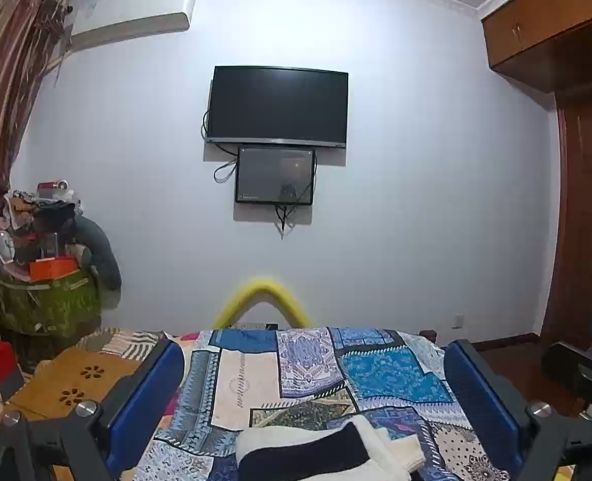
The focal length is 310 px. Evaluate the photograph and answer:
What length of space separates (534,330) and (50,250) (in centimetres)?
335.4

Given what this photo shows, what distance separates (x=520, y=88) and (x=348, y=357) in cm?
232.8

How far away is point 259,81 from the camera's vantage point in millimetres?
1511

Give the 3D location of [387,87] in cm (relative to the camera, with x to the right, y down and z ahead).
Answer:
(52.5, -91.3, 163.7)

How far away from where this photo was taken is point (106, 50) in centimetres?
146.6

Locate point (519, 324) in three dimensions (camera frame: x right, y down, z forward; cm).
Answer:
(176.0, 65.3, 193.6)

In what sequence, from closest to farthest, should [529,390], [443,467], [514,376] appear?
1. [443,467]
2. [529,390]
3. [514,376]

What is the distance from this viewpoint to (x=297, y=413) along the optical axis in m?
0.627

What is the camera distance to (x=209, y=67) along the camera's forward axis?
1.542 meters

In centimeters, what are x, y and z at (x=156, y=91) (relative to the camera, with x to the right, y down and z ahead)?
(-81.5, -86.1, 153.2)

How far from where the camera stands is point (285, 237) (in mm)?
1681

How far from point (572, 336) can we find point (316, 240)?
197.9cm

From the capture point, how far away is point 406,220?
173.6 centimetres

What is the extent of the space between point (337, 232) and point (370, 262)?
0.260 metres

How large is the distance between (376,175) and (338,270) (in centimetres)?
57.3

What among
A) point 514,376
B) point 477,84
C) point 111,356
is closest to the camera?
point 111,356

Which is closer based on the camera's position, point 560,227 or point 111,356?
point 111,356

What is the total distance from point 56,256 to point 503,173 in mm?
2728

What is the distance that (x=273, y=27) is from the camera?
1.539 meters

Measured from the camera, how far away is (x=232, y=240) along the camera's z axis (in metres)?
1.658

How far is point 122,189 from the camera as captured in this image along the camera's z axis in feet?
5.159

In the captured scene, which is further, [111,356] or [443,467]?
[111,356]

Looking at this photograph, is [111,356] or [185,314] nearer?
[111,356]
